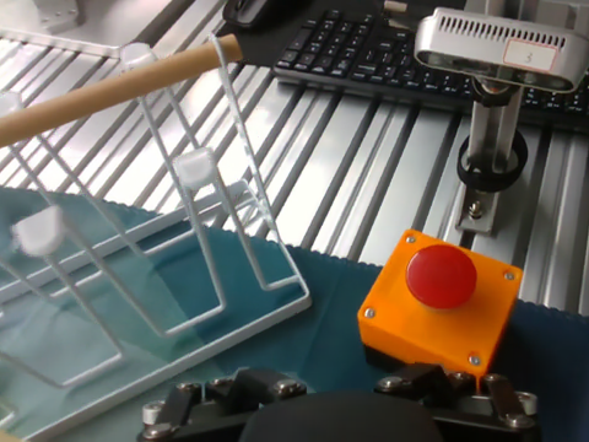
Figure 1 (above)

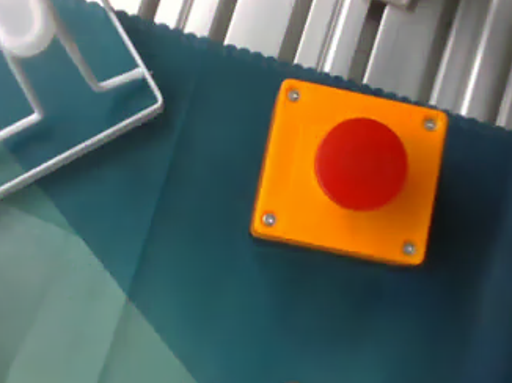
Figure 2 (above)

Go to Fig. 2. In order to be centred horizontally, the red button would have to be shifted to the left.
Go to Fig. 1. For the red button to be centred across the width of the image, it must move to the left.
